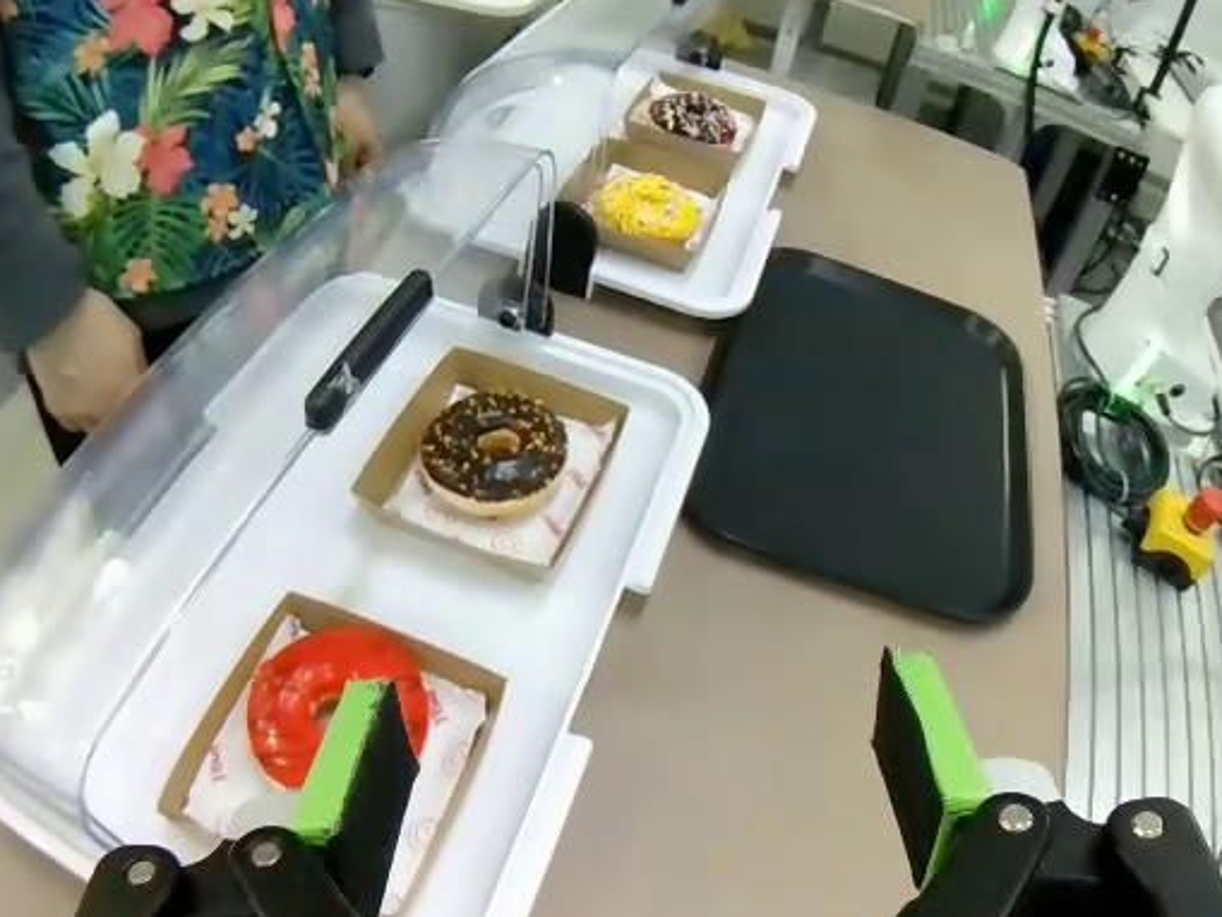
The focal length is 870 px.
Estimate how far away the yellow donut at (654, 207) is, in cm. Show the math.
Actual size: about 9.1 cm
Edges: (597, 197), (699, 214)
Size in pixels = sqrt((699 - 597)^2 + (214 - 197)^2) = 103 px
Distance = focal length * actual size / size in pixels = 870 * 9.1 / 103 = 76.9 cm
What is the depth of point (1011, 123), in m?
1.613
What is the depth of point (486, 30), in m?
1.297
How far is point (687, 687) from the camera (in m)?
0.475
